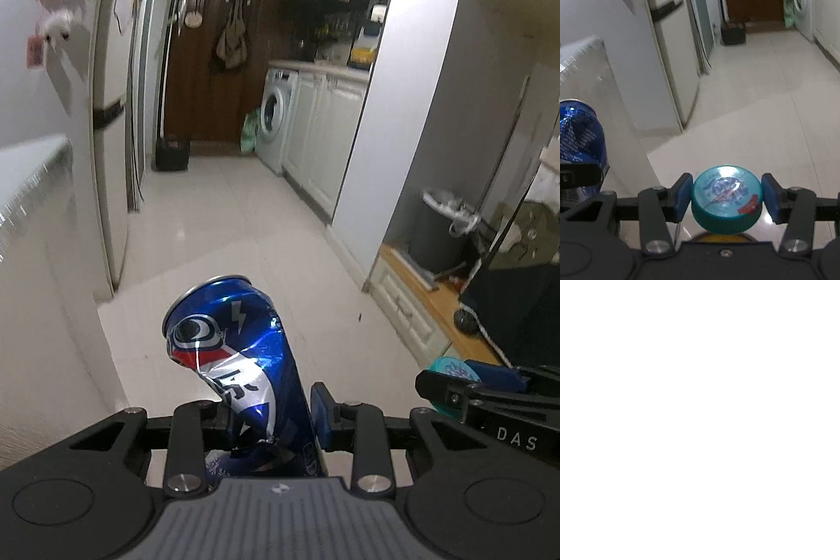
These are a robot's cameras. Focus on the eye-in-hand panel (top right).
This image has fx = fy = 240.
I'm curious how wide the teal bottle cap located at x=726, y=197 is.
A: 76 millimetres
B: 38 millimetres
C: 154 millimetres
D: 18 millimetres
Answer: B
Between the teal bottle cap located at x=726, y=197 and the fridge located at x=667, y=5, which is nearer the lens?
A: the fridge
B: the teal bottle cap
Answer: B
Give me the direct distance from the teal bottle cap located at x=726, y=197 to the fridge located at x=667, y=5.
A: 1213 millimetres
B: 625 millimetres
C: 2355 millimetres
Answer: A
